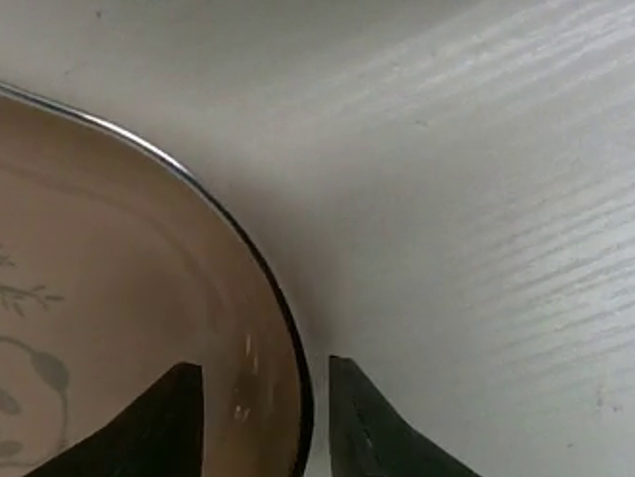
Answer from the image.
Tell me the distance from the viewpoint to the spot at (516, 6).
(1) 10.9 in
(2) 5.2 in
2
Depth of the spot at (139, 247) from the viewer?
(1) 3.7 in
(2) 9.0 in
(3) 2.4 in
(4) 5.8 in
4
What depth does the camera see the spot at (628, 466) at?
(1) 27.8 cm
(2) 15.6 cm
2
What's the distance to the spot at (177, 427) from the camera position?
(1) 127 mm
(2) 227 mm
1
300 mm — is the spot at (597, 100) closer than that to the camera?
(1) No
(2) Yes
2
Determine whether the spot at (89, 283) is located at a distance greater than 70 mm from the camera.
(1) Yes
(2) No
1
